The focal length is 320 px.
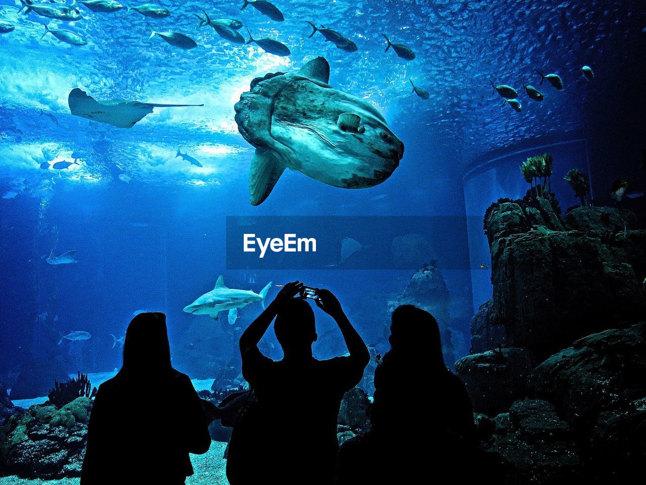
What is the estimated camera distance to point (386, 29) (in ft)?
35.5

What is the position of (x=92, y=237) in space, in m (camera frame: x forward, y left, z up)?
(41.66, 30.22, 0.69)

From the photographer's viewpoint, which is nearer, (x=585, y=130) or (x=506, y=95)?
(x=506, y=95)

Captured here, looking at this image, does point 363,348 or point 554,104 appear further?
point 554,104

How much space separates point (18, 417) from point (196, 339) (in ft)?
59.4

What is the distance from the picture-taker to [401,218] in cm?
2417

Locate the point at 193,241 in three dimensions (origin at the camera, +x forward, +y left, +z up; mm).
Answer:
(39094, 15964, 93)

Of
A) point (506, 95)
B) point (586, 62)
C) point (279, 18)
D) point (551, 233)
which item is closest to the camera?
point (551, 233)

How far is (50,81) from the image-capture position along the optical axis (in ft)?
44.8

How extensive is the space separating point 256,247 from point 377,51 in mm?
19474

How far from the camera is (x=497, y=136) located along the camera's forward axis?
1742 centimetres

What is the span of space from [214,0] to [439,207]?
18.9 metres

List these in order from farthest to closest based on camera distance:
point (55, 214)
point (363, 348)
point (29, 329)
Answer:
point (55, 214)
point (29, 329)
point (363, 348)

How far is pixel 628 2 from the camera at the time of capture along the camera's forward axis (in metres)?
9.34

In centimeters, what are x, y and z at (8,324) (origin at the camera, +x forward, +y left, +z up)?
(2183, 2155, -559)

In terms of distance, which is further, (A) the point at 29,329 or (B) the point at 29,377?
(A) the point at 29,329

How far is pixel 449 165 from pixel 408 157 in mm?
2993

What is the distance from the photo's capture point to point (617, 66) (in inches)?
476

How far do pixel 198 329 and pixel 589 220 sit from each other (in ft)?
80.7

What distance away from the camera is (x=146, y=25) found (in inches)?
429

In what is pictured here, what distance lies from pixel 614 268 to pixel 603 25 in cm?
908

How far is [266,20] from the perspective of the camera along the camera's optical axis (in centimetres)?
1077

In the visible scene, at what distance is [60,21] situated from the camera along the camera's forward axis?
426 inches
